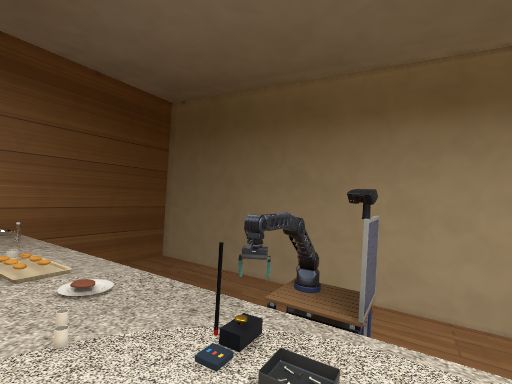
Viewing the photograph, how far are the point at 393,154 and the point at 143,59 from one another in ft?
13.304

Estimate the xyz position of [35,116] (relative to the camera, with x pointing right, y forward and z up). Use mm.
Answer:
(-3283, 4048, 1124)

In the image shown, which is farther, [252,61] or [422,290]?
[252,61]

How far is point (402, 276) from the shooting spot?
12.525 ft

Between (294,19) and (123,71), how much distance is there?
10.518ft

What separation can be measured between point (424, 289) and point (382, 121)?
2423 mm

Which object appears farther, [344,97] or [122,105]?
[122,105]

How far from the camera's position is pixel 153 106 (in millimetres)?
5834

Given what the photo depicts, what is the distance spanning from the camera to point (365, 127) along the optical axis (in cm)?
414.0

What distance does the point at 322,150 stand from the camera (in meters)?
4.462

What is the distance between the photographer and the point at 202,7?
2.961 meters

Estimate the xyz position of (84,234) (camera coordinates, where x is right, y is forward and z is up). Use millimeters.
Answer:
(-2984, 4731, -740)

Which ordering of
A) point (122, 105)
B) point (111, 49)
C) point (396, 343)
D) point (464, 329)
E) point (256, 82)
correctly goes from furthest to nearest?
point (122, 105), point (256, 82), point (111, 49), point (464, 329), point (396, 343)

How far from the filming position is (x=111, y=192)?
5116 millimetres

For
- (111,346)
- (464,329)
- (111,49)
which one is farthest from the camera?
(111,49)

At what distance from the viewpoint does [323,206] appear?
4.419 meters

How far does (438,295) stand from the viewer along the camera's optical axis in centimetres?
360.0

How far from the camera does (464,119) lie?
3.531 m

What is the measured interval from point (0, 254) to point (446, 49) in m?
5.243

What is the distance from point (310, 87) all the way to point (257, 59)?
1.088 metres

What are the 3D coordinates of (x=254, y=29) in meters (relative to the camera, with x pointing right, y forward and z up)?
(-0.018, 3.301, 1.973)

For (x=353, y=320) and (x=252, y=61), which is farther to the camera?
(x=252, y=61)

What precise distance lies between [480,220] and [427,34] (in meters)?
2.360
